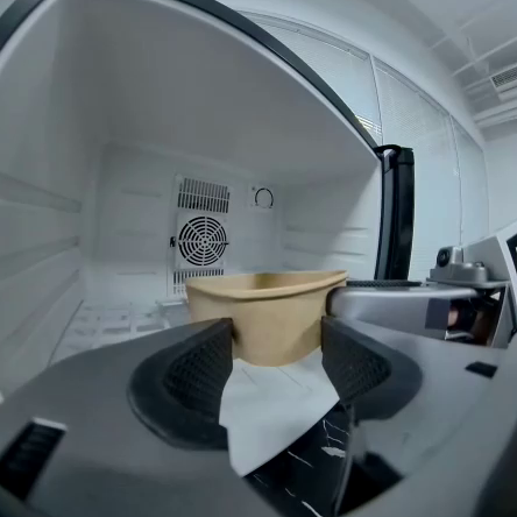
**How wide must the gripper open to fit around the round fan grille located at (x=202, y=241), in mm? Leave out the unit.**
78

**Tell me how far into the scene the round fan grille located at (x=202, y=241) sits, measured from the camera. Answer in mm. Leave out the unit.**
266

